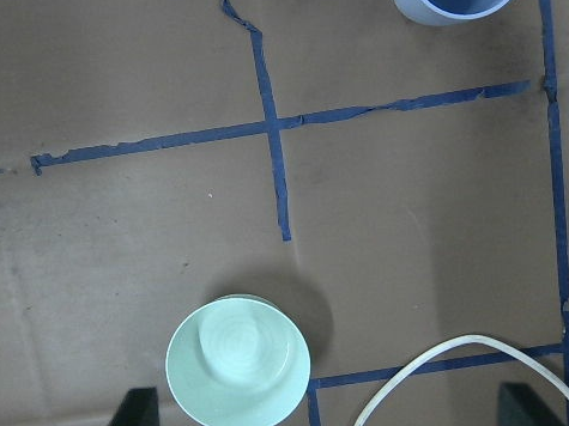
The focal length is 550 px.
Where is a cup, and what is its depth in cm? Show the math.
Pixel: (237, 367)
Edges: (188, 316), (288, 416)
Span in the image = sqrt((288 - 188)^2 + (416 - 316)^2) = 141 px
Real span ≈ 11.8 cm
Distance = focal length * real span / span in the image = 550 * 11.8 / 141 = 46.0 cm
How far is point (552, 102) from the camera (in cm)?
46.3
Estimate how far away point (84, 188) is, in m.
0.472
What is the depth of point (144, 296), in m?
0.488
